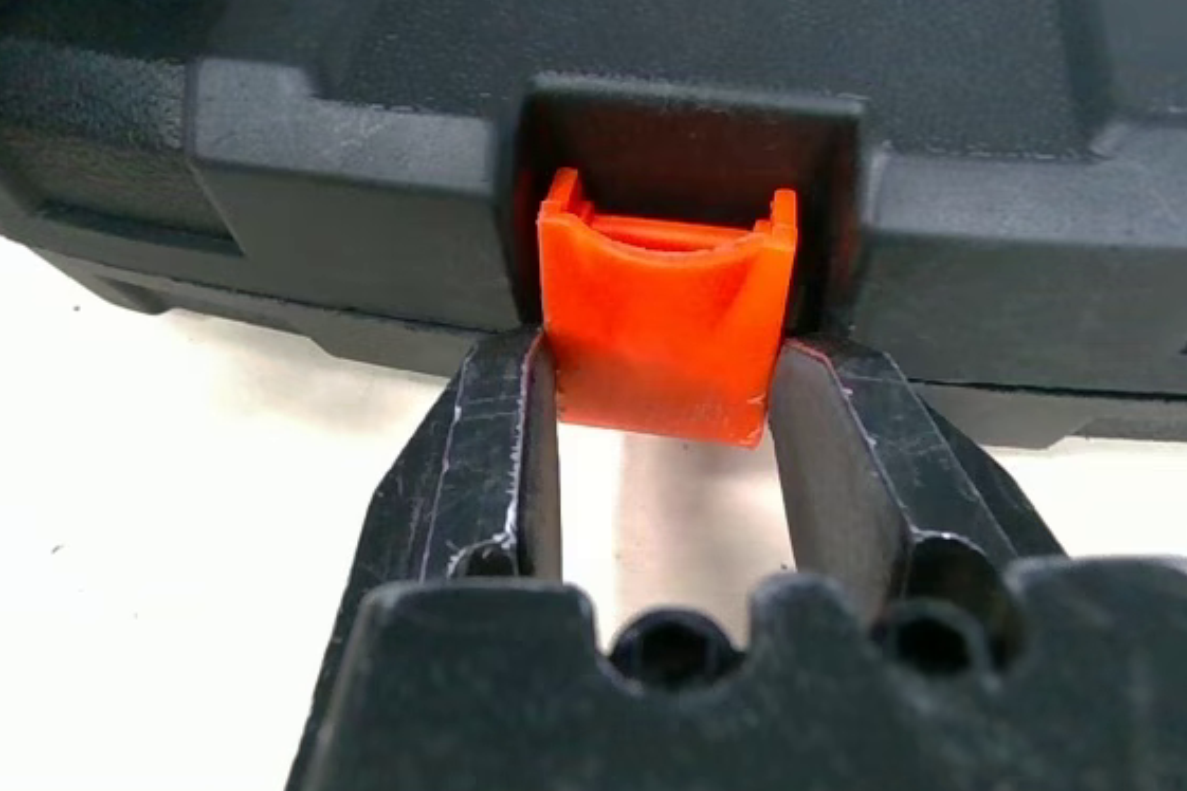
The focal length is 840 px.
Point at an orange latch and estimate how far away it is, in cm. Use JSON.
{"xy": [665, 309], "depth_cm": 9.7}
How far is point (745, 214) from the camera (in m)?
0.098
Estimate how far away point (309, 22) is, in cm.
9.6
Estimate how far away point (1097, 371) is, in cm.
9.7
